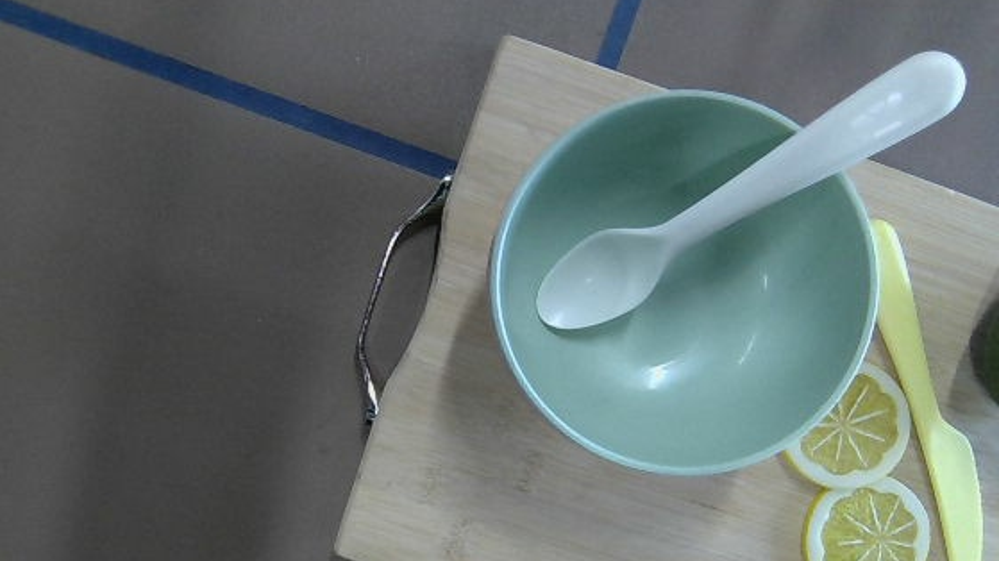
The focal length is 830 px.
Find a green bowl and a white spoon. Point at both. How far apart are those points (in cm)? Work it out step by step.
Green bowl: pixel (699, 385), depth ≈ 33.7 cm
White spoon: pixel (612, 272), depth ≈ 32.7 cm
Difference across the image ≈ 5.8 cm
Depth difference = 33.7 − 32.7 = 1.0 cm
Distance = √(difference across the image² + depth difference²) = √(5.8² + 1.0²) = 5.9 cm
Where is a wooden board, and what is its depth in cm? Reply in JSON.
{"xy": [476, 504], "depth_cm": 36.6}
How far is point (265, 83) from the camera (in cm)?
36.3
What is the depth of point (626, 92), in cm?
35.9
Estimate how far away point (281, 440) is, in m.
0.369
